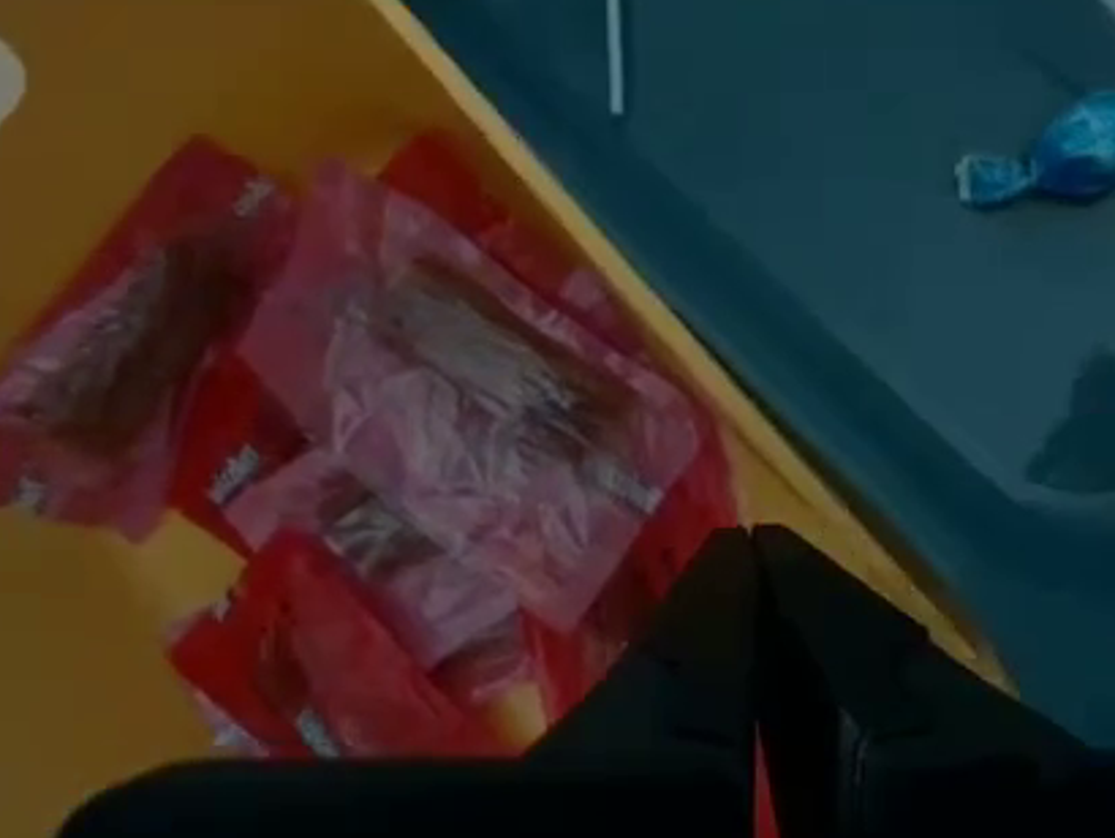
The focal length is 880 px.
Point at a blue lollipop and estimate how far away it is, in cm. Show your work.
Location: (1094, 145)
Opposite edges: (1052, 123), (1089, 199)
Size in pixels = √((1089 − 1052)² + (199 − 123)²) = 85 px
Actual size ≈ 1.9 cm
Distance from the camera = focal length × actual size ÷ size in pixels = 880 × 1.9 ÷ 85 = 19.7 cm
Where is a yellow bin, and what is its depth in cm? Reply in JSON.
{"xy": [224, 28], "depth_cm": 19.1}
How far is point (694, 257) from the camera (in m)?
0.22
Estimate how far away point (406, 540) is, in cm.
21.9
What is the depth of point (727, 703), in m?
0.07
